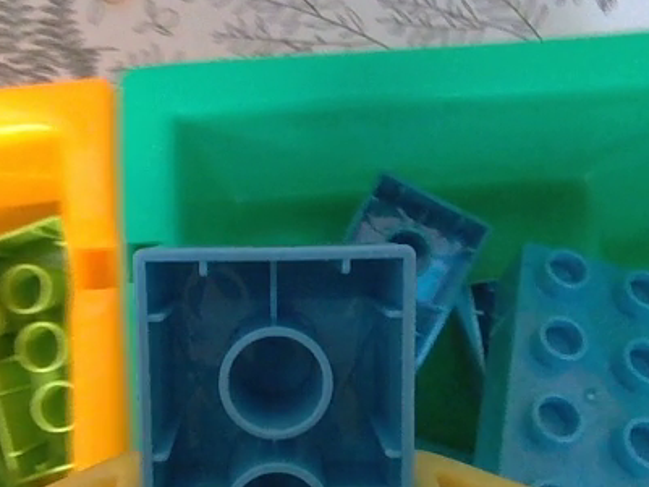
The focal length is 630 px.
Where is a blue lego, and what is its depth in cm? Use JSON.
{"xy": [279, 350], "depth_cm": 7.8}
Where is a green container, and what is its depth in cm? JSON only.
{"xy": [615, 148], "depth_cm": 13.7}
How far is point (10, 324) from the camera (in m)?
0.166
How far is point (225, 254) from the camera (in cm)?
7.0
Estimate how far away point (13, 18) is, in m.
0.201
